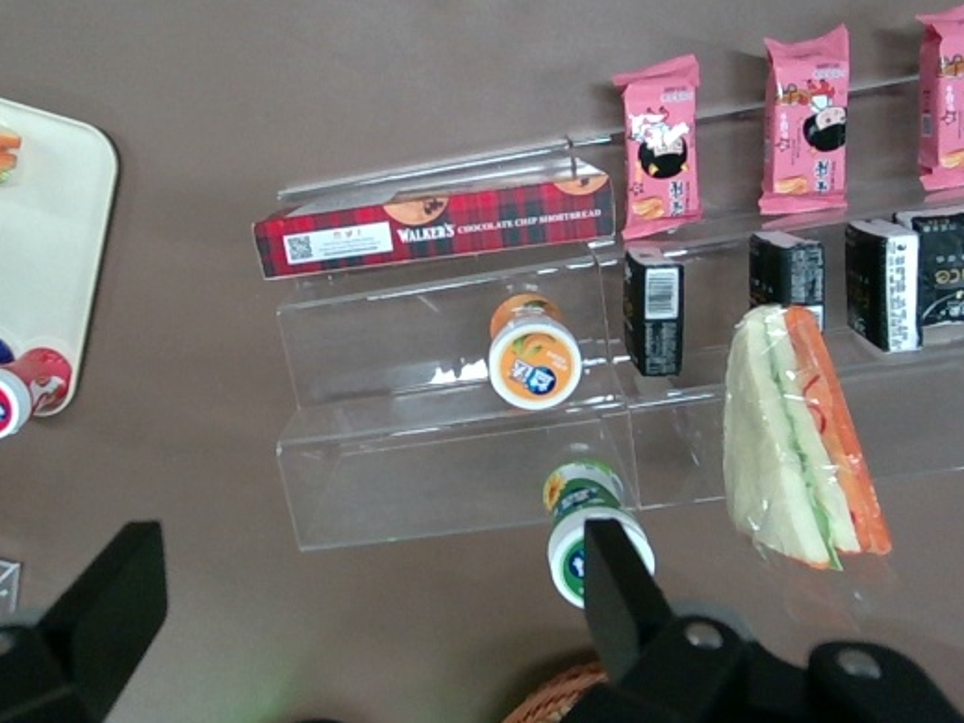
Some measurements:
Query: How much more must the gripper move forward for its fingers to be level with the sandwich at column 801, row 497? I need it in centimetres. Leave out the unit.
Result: 19.9
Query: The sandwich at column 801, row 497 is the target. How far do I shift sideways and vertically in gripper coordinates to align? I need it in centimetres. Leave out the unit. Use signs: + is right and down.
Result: 20.1, 8.3
